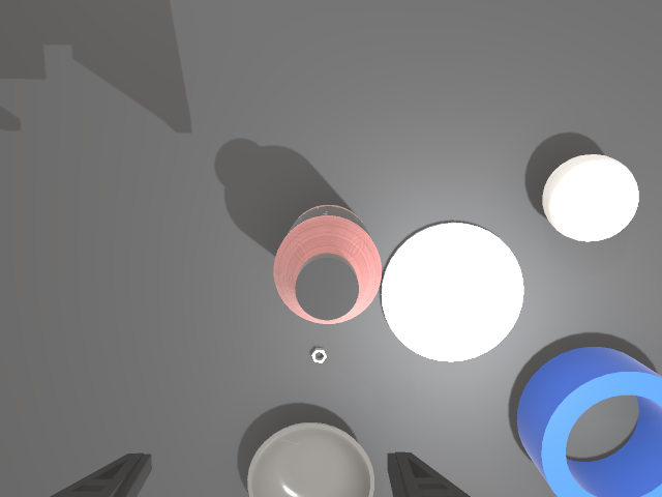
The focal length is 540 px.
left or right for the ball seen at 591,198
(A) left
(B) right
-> B
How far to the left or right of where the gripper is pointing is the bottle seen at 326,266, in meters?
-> right 0.017 meters
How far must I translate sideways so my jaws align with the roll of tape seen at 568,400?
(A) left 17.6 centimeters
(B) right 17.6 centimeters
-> B
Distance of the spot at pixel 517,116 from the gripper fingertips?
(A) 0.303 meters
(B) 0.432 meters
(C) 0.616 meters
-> A
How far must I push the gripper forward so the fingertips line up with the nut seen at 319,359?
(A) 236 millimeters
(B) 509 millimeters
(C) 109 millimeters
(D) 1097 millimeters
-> A
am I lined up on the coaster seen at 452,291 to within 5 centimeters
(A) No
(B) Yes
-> A
